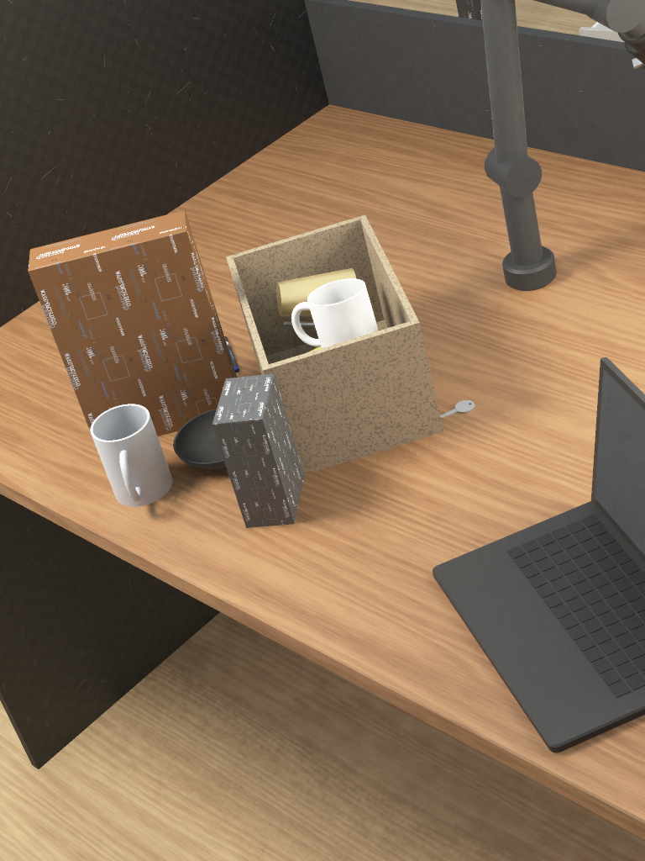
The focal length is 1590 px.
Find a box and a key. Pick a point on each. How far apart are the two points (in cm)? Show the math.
Box: pixel (259, 451), depth ≈ 189.8 cm
Key: pixel (460, 409), depth ≈ 207.1 cm
Gap in the image plane ≈ 26.0 cm
Depth gap = 207.1 − 189.8 = 17.3 cm
Straight-line distance = √(gap in the image plane² + depth gap²) = √(26.0² + 17.3²) = 31.2 cm
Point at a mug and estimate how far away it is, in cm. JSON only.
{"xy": [337, 313], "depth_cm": 196.3}
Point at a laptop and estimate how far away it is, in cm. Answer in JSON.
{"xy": [570, 590], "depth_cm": 174.6}
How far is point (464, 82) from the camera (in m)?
2.618
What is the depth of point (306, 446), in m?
2.014
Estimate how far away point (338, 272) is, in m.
2.133
